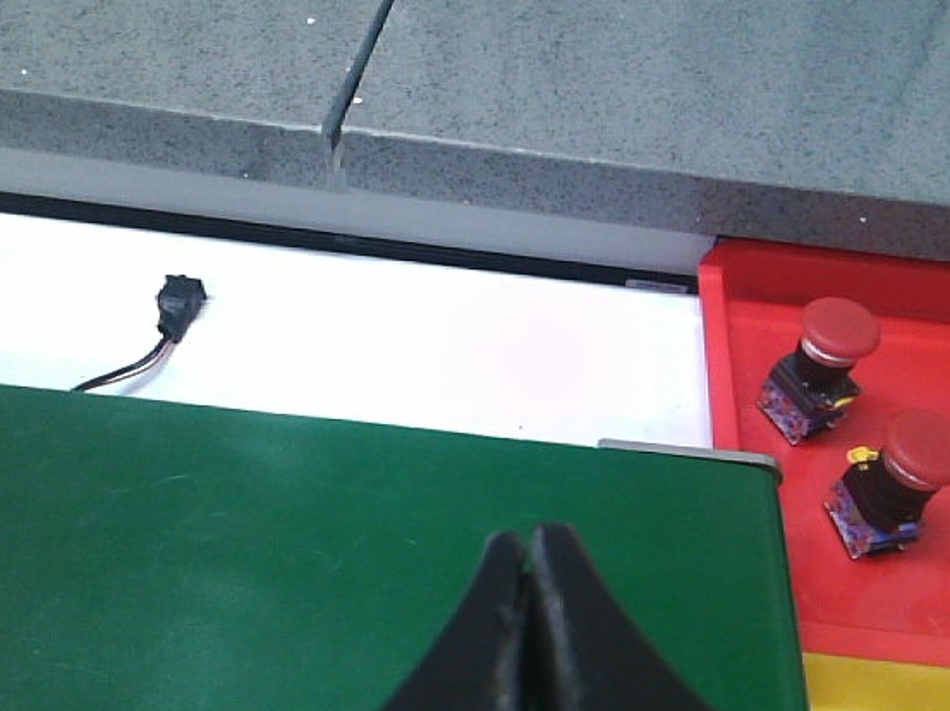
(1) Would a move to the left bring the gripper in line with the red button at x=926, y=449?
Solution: no
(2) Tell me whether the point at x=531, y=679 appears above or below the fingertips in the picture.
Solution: In the picture, the point at x=531, y=679 is below the fingertips.
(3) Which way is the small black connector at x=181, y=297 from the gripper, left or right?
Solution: The small black connector at x=181, y=297? left.
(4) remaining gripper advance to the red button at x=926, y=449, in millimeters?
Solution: 223 millimeters more.
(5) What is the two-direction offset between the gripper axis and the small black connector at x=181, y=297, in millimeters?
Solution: Shift 194 millimeters to the left and 60 millimeters down.
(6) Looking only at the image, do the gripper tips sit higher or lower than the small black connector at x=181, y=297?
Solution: The gripper tips are lower in the image.
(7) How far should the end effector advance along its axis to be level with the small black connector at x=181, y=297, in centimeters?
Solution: Roughly 36.4 centimeters.
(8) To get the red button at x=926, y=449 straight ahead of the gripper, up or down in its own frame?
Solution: For pointing at the red button at x=926, y=449, the required vertical shift in gripper coordinates is down.
